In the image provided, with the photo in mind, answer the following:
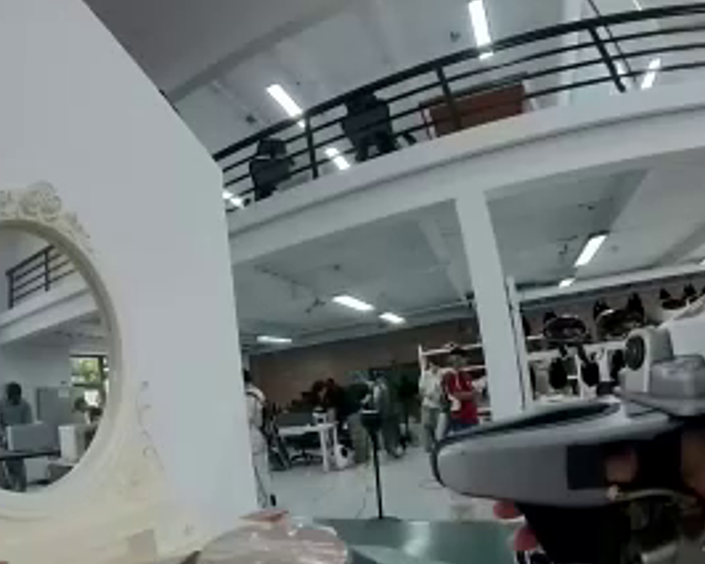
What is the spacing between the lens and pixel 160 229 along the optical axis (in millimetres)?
1146

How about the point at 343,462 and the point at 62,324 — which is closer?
the point at 62,324

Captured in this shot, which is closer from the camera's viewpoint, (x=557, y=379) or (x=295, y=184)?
(x=557, y=379)

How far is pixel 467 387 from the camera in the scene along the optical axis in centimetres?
492.3

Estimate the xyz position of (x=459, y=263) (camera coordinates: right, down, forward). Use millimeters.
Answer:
(1275, -233, 4879)

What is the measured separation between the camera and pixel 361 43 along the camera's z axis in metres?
4.561

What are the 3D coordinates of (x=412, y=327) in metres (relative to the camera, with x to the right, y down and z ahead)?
(0.839, 0.615, 5.647)

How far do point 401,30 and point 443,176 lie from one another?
238.9 cm

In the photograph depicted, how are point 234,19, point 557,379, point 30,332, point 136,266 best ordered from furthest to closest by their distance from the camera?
1. point 234,19
2. point 557,379
3. point 136,266
4. point 30,332

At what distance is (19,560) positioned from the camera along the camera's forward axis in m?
0.461

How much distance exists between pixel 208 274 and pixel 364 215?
2.274 metres

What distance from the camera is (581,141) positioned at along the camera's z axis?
3.006 m

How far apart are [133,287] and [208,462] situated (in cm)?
58.4

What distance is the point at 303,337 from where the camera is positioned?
17.144 ft

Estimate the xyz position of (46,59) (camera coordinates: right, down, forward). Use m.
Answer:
(-0.771, -0.645, 0.839)

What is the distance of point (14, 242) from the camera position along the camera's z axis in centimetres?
68.7

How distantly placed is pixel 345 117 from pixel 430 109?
828 mm

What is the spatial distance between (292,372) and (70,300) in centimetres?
461.3

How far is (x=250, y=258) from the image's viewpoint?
12.362 ft

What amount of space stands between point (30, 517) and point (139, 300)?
2.007ft

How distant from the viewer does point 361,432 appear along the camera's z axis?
511.2 centimetres

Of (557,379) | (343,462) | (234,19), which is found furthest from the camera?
(343,462)
